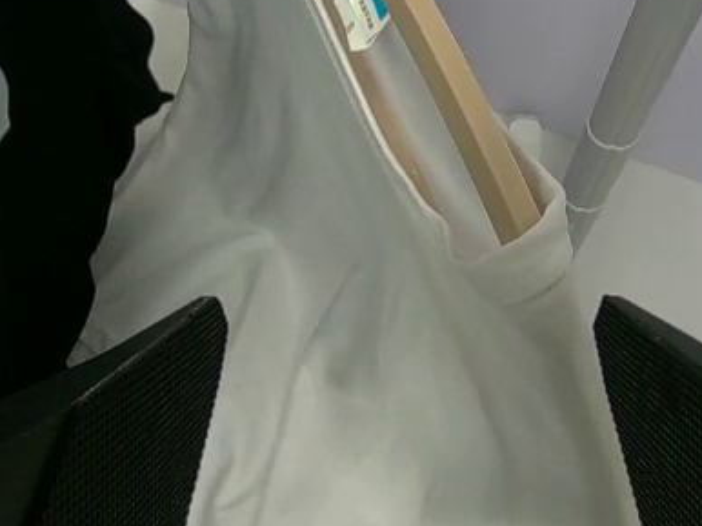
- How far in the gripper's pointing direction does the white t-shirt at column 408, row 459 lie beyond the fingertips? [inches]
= 4.6
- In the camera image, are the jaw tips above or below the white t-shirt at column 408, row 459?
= above
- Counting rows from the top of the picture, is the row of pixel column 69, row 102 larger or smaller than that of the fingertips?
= smaller
